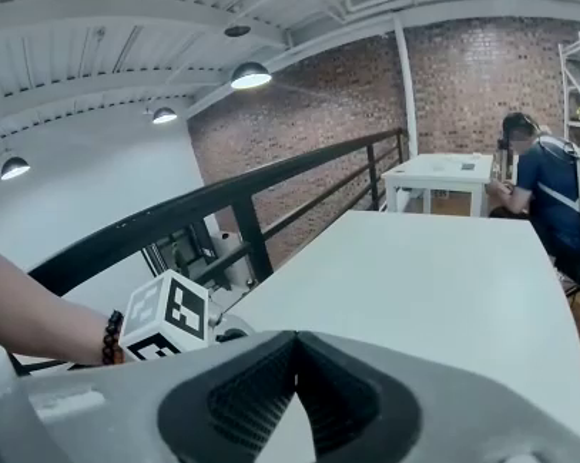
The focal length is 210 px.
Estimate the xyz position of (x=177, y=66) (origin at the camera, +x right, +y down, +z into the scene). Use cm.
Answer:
(-201.4, -288.7, 298.2)

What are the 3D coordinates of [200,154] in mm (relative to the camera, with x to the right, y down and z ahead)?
(-2372, -2007, 5256)

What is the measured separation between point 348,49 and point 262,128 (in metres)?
2.077

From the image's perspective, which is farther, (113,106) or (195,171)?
(195,171)

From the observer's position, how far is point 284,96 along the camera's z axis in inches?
131.94

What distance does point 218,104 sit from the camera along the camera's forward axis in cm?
420.9

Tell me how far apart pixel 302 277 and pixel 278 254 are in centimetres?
465.3

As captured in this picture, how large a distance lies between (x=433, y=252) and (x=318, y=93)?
341.0 cm

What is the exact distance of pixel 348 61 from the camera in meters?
2.563

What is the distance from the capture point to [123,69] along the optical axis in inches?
93.77

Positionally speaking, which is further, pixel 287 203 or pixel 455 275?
pixel 287 203

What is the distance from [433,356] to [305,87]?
3.789 meters

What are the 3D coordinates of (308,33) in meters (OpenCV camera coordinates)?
(0.266, -3.109, 2.635)

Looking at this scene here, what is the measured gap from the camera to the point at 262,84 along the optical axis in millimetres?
3458

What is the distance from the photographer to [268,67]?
320.3cm

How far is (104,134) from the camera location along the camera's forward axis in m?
3.499

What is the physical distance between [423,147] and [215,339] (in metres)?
3.300

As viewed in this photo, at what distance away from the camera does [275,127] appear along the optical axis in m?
3.722

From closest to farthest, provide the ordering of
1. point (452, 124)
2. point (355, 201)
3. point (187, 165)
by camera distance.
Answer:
point (355, 201) < point (452, 124) < point (187, 165)

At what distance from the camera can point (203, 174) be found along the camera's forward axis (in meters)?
5.549

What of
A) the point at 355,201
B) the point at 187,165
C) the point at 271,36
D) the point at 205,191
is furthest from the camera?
the point at 187,165

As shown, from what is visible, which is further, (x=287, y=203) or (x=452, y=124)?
(x=287, y=203)

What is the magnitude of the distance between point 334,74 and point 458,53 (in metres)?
1.756
